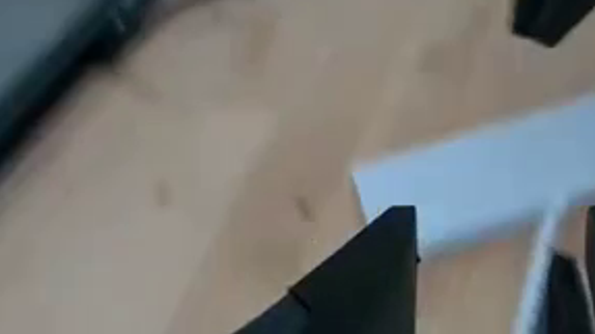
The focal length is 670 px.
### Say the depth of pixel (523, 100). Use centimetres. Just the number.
31.2

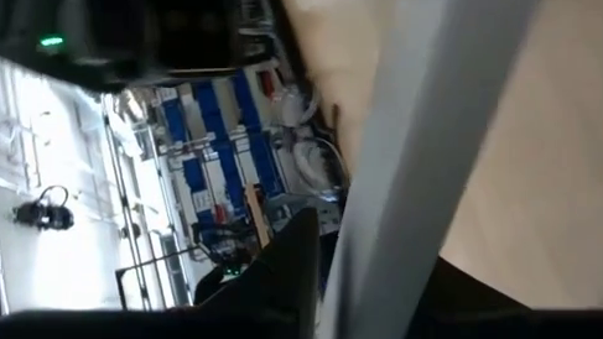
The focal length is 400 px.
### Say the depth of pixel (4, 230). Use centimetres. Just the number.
301.2

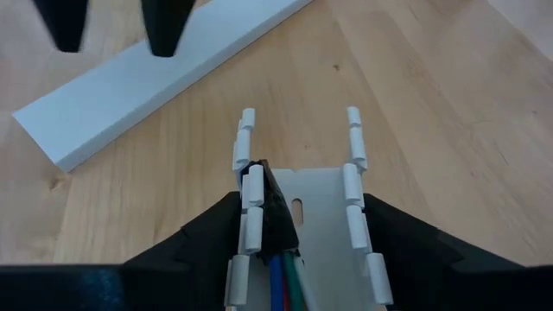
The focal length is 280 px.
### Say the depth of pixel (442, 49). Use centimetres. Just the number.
16.6

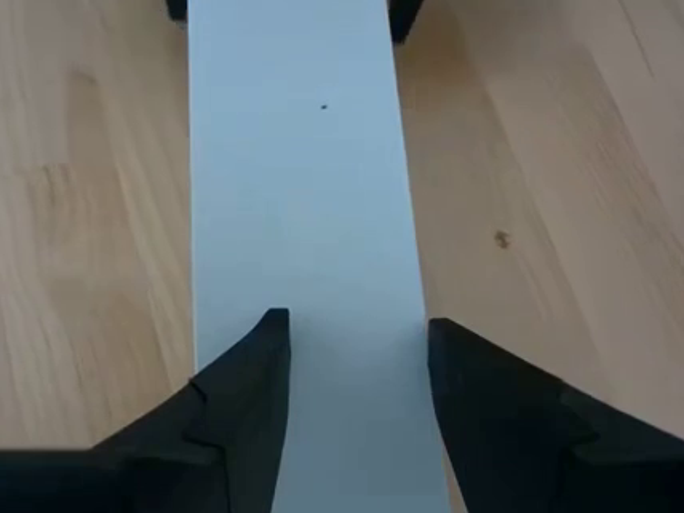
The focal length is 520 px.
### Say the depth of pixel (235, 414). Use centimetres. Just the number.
6.5

